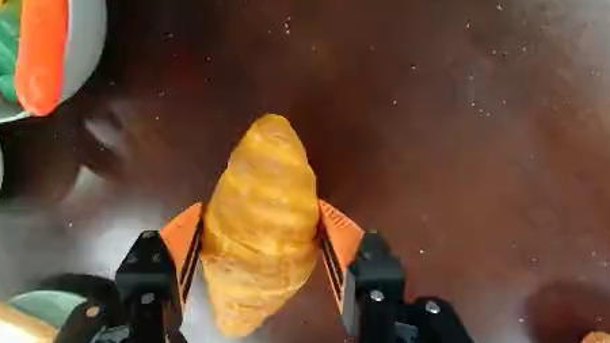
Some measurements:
How long does the golden croissant @ column 263, row 206 measure from end to end? (in centimeters) Tell me briefly.
Answer:
Best guess, 12.2 cm.
What's the minimum gripper opening that fits around the golden croissant @ column 263, row 206? (in centimeters) Tell me briefly.
Answer:
Roughly 5.9 cm.
